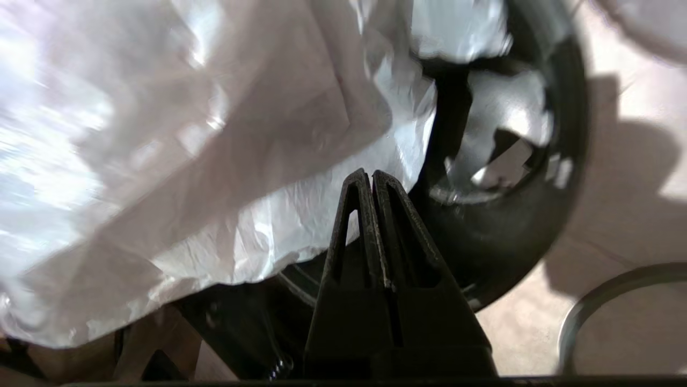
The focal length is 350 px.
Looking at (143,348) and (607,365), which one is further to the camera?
(143,348)

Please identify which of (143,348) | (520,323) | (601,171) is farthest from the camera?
(143,348)

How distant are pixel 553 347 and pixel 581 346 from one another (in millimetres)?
30

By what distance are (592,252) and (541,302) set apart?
0.085 metres

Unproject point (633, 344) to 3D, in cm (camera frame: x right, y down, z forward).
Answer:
(30.9, 15.7, 36.1)

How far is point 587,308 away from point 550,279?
0.045 meters

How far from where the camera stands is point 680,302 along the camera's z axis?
1.089 feet

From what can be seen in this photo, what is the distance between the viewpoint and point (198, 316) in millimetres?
421

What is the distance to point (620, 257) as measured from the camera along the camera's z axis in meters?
0.356

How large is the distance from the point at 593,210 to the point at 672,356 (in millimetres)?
162

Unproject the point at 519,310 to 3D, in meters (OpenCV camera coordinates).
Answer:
(0.220, 0.142, 0.427)

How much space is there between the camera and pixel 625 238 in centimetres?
35.0

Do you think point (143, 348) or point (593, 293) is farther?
point (143, 348)

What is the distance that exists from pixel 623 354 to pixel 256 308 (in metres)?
0.426

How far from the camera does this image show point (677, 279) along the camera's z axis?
1.078ft

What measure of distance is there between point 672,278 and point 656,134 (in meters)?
0.141

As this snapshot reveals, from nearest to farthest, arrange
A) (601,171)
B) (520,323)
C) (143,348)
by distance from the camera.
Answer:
(601,171) → (520,323) → (143,348)

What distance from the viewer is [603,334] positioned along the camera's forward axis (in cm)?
37.5

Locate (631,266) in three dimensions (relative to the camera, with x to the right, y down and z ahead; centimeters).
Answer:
(29.8, 7.2, 35.1)

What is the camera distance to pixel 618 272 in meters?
0.359

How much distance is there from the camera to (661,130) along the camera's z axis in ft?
1.041

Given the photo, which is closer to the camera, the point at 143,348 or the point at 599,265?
the point at 599,265

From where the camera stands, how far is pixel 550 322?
0.407 meters
